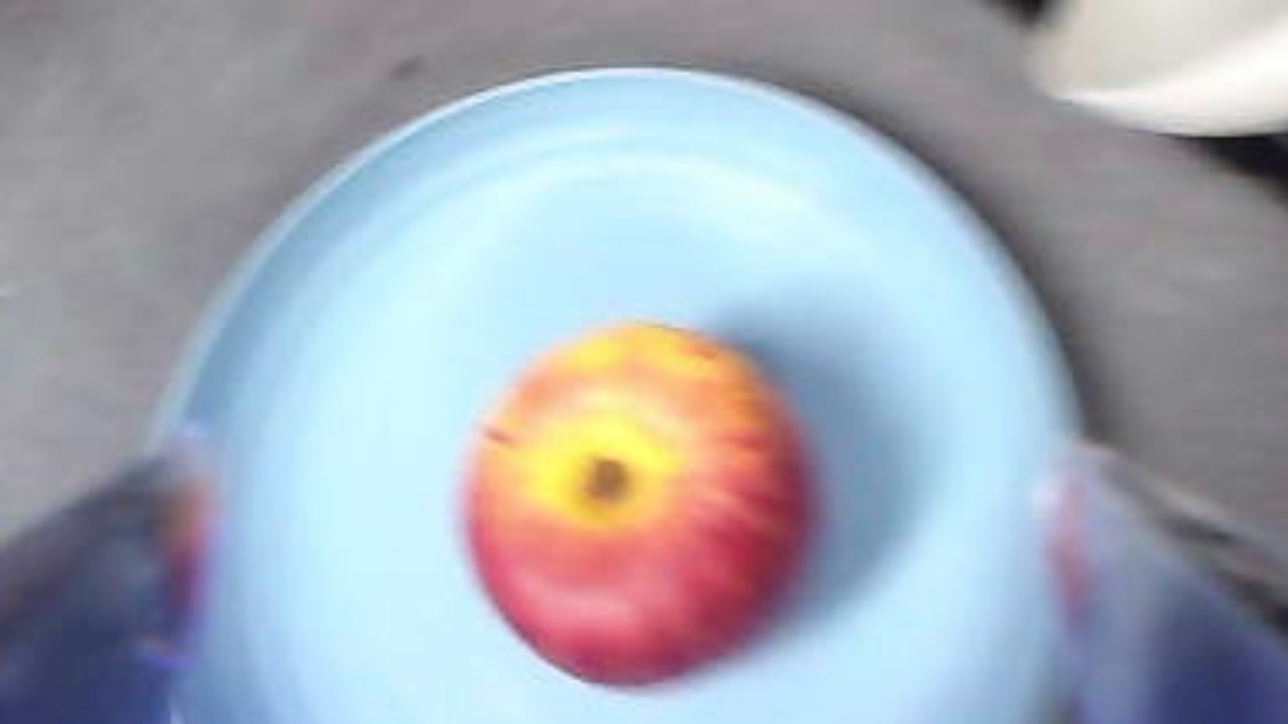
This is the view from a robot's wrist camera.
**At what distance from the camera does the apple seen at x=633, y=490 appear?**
11.1 inches

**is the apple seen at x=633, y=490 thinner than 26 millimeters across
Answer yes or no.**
No

